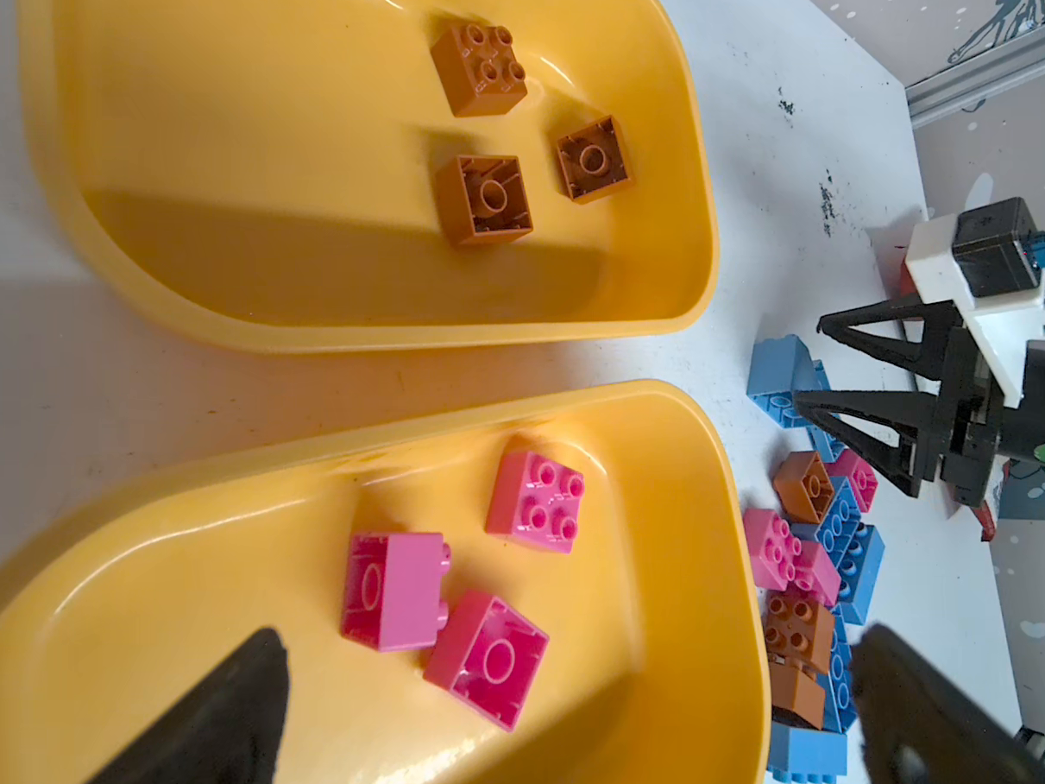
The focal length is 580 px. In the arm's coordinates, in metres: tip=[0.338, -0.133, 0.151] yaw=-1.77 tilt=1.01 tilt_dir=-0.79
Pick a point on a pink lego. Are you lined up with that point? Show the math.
Pink lego: pixel (487, 652)
Where the gripper would land if lowered vertically: (297, 588)
Offset right in the image ≈ 0.060 m
Offset up in the image ≈ -0.021 m
Image right, in the arm's axes = (cos(yaw), sin(yaw)) = (cos(-1.77), sin(-1.77)) = (-0.198, -0.980)
Image up, in the arm's axes = (-sin(yaw), cos(yaw)) = (0.980, -0.198)
Move = offset right × image right + offset up × image up = 0.060 × (-0.198, -0.980) + (-0.021) × (0.980, -0.198) = (-0.032, -0.055) m
New position = tip + move = (0.338, -0.133) + (-0.032, -0.055) = (0.306, -0.188) m
Length of the move = √((-0.032)² + (-0.055)²) = 0.064 m
Lined up (within 0.02 m)? 0.064 ≥ 0.02, so no
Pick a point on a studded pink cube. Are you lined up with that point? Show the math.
Studded pink cube: pixel (533, 501)
Where the gripper would land if lowered vertically: (297, 588)
Offset right in the image ≈ 0.080 m
Offset up in the image ≈ 0.026 m
Image right, in the arm's axes = (cos(yaw), sin(yaw)) = (cos(-1.77), sin(-1.77)) = (-0.198, -0.980)
Image up, in the arm's axes = (-sin(yaw), cos(yaw)) = (0.980, -0.198)
Move = offset right × image right + offset up × image up = 0.080 × (-0.198, -0.980) + 0.026 × (0.980, -0.198) = (0.010, -0.084) m
New position = tip + move = (0.338, -0.133) + (0.010, -0.084) = (0.348, -0.217) m
Length of the move = √(0.010² + (-0.084)²) = 0.085 m
Lined up (within 0.02 m)? 0.085 ≥ 0.02, so no
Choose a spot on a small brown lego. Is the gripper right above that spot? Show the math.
Small brown lego: pixel (481, 72)
Where the gripper would land if lowered vertically: (297, 588)
Offset right in the image ≈ 0.043 m
Offset up in the image ≈ 0.192 m
Image right, in the arm's axes = (cos(yaw), sin(yaw)) = (cos(-1.77), sin(-1.77)) = (-0.198, -0.980)
Image up, in the arm's axes = (-sin(yaw), cos(yaw)) = (0.980, -0.198)
Move = offset right × image right + offset up × image up = 0.043 × (-0.198, -0.980) + 0.192 × (0.980, -0.198) = (0.180, -0.080) m
New position = tip + move = (0.338, -0.133) + (0.180, -0.080) = (0.518, -0.213) m
Length of the move = √(0.180² + (-0.080)²) = 0.197 m
Lined up (within 0.02 m)? 0.197 ≥ 0.02, so no
